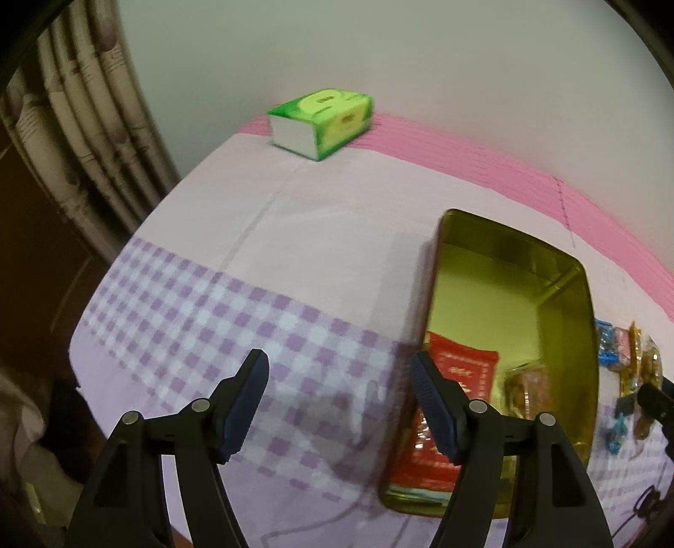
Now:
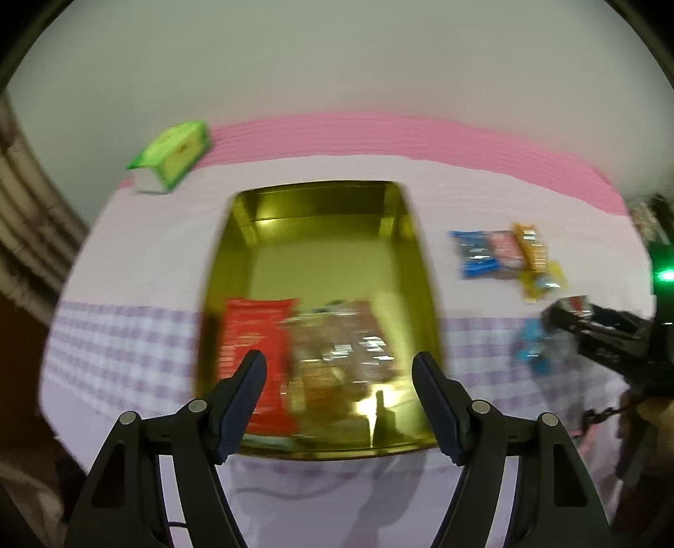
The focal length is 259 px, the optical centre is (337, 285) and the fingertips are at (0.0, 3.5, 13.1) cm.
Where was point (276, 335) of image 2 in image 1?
[479, 390]
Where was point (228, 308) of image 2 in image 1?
[433, 346]
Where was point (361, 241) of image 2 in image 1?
[519, 299]
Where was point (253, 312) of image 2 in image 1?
[459, 359]
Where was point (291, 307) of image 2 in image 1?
[496, 363]
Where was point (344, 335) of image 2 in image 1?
[531, 399]
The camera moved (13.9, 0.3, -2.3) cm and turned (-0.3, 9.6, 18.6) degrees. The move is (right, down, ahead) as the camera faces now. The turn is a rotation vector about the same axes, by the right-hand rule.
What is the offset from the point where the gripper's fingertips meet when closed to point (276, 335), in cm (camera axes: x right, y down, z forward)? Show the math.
Same point in image 1: (479, 390)
Lens distortion: too large to triangulate
Depth ≈ 19.2 cm
Right of the camera ≈ -4.7 cm
Down from the camera ≈ 3.8 cm
Offset = (right, down, depth) - fingertips = (-4.7, 3.8, 19.2) - (0.0, 3.5, 13.1) = (-4.7, 0.3, 6.1) cm
Would closing now pinch that exact spot? no
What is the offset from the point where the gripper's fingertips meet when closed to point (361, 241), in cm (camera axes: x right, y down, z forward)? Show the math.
Same point in image 1: (519, 299)
Lens distortion: too large to triangulate
Depth ≈ 26.8 cm
Right of the camera = (x - centre x) * depth / focal length = (361 - 337) * 26.8 / 259 = 2.5 cm
Down from the camera = (y - centre y) * depth / focal length = (241 - 285) * 26.8 / 259 = -4.6 cm
Offset = (right, down, depth) - fingertips = (2.5, -4.6, 26.8) - (0.0, 3.5, 13.1) = (2.5, -8.1, 13.7) cm
Would closing now pinch that exact spot? no
